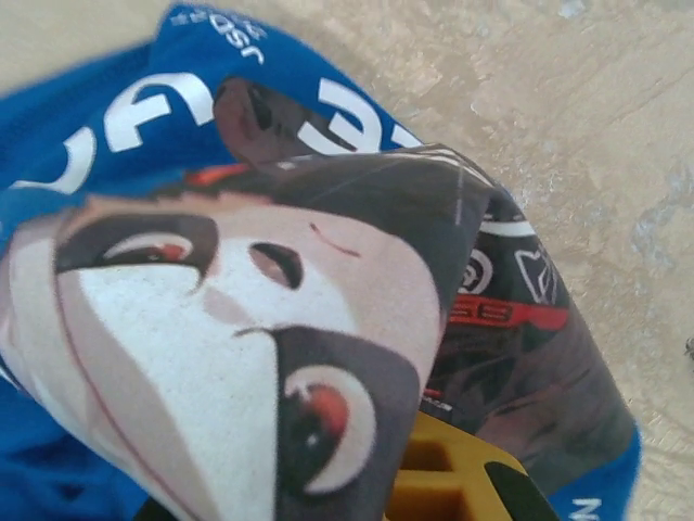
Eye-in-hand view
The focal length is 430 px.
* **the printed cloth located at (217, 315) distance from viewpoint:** 2.0 inches
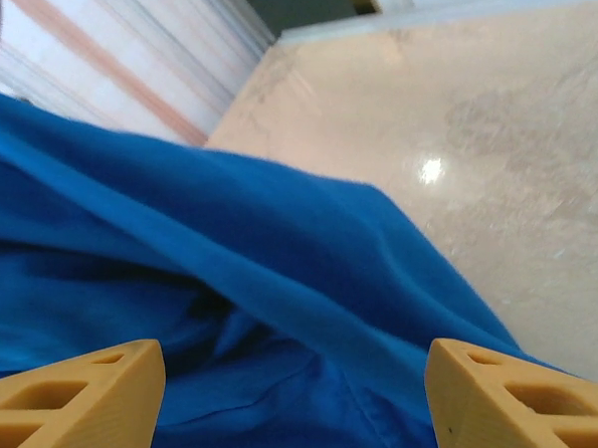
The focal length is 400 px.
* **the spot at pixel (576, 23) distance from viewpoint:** 15.3 inches
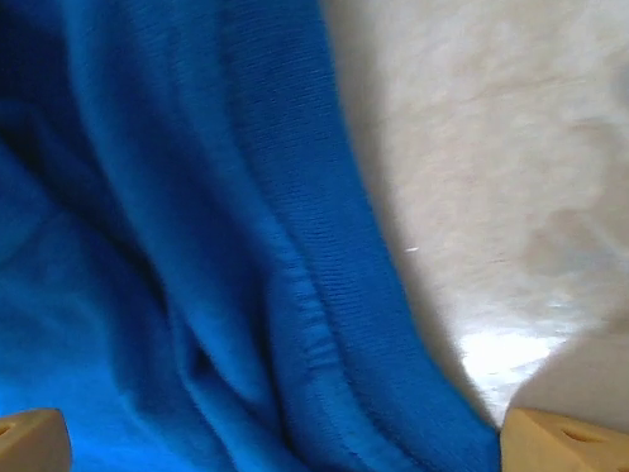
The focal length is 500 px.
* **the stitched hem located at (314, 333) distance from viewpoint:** 3.9 inches
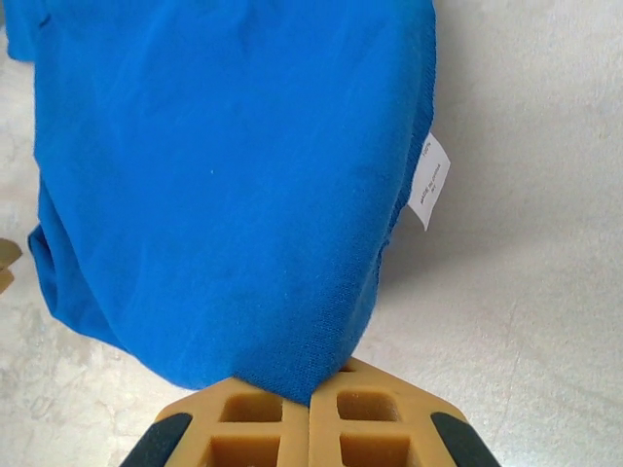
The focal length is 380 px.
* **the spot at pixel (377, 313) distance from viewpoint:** 7.5 inches
